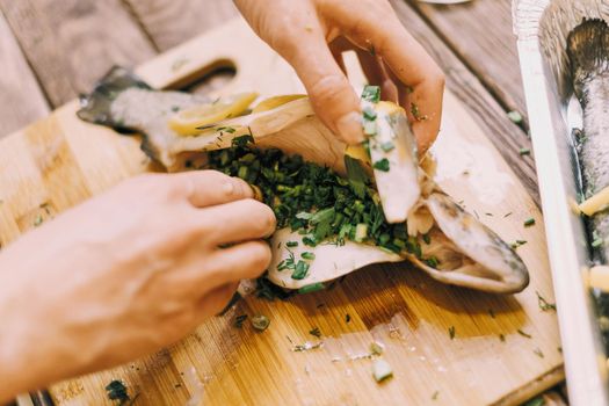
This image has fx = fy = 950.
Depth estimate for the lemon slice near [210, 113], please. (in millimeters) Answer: Maybe 496 mm.
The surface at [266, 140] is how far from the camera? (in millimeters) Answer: About 482 mm.
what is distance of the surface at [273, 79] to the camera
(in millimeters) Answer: I'd say 540 mm.
